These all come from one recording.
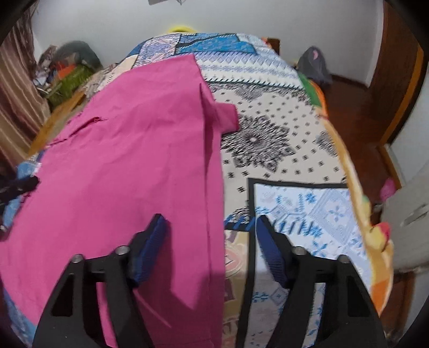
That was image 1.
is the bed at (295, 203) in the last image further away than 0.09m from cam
yep
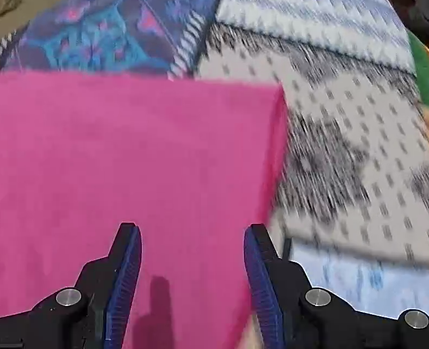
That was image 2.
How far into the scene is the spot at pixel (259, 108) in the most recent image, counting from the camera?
About 0.247m from the camera.
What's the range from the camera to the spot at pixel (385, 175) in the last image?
Maybe 0.249m.
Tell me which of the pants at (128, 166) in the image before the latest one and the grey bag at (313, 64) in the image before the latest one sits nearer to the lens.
the pants
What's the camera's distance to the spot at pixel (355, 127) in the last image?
Looks like 0.275m.
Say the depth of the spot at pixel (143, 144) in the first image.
Maybe 0.181m.
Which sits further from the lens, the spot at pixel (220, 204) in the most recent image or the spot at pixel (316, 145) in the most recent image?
My answer is the spot at pixel (316, 145) in the most recent image.
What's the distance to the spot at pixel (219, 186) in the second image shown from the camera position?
0.203m from the camera.
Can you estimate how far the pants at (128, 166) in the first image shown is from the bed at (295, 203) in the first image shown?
roughly 0.187m
